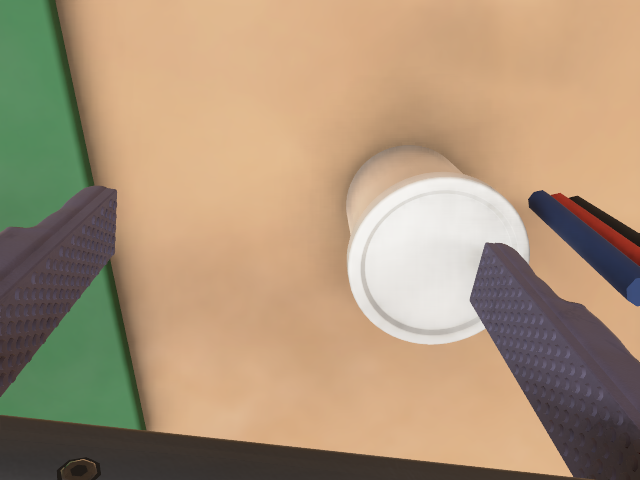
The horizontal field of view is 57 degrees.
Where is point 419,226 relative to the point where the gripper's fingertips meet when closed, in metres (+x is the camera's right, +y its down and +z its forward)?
(0.046, -0.008, 0.025)

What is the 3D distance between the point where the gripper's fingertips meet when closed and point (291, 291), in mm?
129

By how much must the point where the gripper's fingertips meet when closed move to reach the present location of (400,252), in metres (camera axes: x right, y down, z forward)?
(0.039, 0.003, 0.029)

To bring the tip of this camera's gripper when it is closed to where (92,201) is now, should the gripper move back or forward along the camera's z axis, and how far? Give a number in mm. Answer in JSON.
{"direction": "back", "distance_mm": 25}

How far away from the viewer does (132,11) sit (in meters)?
0.278

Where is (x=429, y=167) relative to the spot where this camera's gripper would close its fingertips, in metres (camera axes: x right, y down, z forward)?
(0.055, -0.034, 0.049)

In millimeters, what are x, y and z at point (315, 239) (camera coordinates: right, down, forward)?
(-2, 0, 323)

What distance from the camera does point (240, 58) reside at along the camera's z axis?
287mm

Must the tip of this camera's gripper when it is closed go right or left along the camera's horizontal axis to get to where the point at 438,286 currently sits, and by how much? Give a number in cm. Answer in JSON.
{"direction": "right", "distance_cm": 5.6}

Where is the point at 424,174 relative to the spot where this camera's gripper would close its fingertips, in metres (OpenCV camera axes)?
(0.048, -0.028, 0.023)

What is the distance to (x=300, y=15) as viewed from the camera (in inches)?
11.06

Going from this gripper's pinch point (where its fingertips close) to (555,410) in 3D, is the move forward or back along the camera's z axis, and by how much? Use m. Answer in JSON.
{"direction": "back", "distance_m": 0.064}

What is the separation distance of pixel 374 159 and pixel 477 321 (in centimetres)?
9.9

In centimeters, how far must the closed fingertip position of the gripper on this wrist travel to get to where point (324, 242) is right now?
11.6

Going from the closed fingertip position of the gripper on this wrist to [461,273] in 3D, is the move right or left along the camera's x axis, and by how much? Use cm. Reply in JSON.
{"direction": "right", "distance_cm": 6.5}

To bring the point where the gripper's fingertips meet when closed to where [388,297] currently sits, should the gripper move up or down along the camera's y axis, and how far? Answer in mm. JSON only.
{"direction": "down", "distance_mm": 21}

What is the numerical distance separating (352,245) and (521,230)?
0.067 meters

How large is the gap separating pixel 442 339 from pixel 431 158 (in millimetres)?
85

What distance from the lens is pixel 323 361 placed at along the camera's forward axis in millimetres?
351

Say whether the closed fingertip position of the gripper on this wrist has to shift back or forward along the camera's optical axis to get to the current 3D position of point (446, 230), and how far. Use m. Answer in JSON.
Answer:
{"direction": "forward", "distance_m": 0.026}
